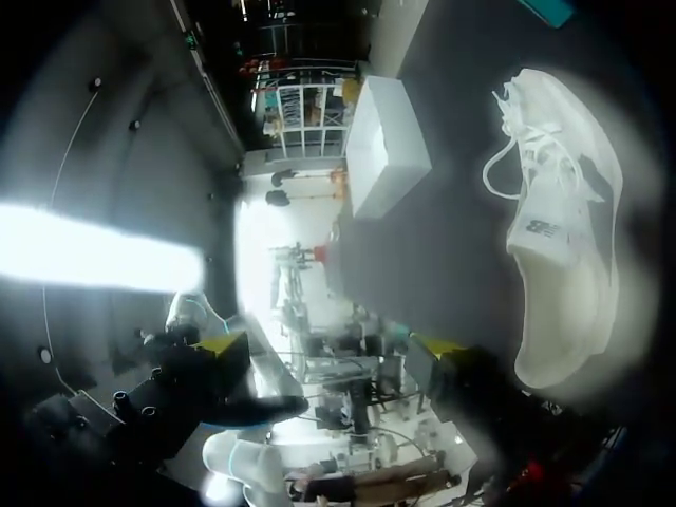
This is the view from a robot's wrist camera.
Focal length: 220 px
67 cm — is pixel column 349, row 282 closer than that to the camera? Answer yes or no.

No.

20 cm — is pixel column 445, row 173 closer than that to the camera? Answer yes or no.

No.

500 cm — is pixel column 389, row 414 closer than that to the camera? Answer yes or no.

Yes.

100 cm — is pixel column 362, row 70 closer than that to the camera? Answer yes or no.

No.

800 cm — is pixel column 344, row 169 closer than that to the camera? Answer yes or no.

Yes.

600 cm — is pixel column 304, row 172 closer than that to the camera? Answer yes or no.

Yes.

